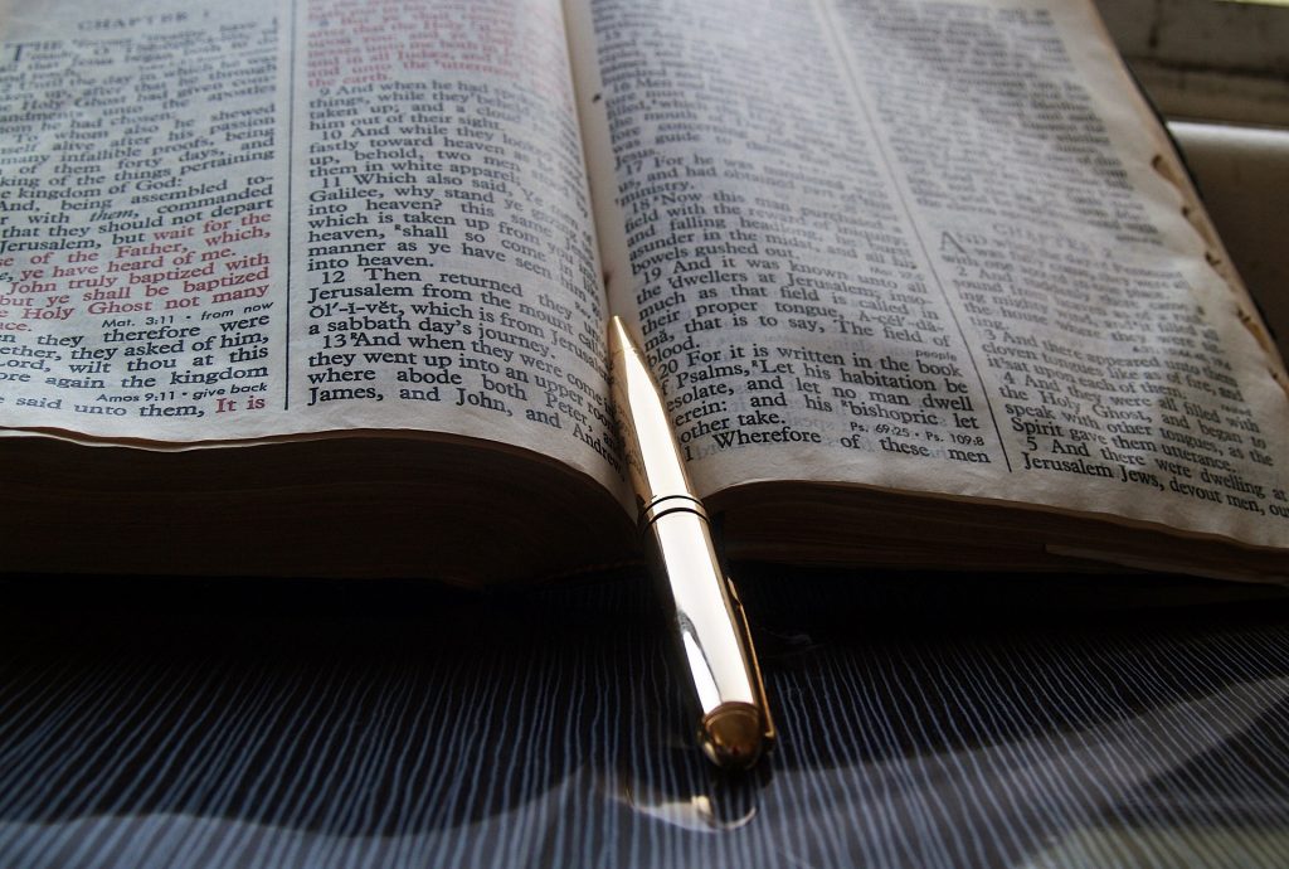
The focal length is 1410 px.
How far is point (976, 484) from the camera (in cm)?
26.5
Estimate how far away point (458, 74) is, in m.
0.307
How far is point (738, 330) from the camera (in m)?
0.276
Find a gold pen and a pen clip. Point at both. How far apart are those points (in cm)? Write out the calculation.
Gold pen: at (690, 568), depth ≈ 24.0 cm
Pen clip: at (753, 664), depth ≈ 23.5 cm
Offset across the image ≈ 1.9 cm
Depth offset = 24.0 - 23.5 = 0.5 cm
Straight-line distance = √(offset across the image² + depth offset²) = √(1.9² + 0.5²) = 2.0 cm
